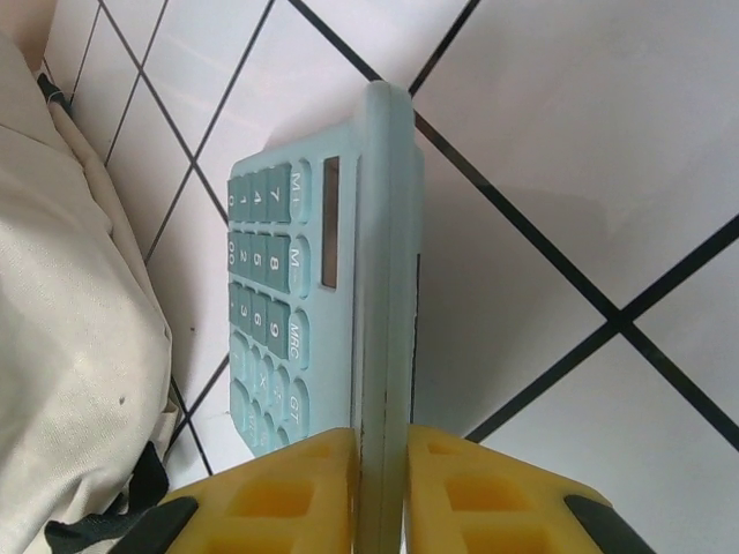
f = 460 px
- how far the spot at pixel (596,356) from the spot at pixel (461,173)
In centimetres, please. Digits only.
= 7
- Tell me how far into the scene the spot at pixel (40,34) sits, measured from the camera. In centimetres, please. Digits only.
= 44
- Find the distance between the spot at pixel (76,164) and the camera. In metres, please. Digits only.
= 0.29
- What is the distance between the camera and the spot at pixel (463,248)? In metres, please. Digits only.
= 0.14
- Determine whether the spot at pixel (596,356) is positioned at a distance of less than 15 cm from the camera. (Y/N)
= Y.
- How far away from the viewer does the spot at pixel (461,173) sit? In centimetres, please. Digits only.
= 15
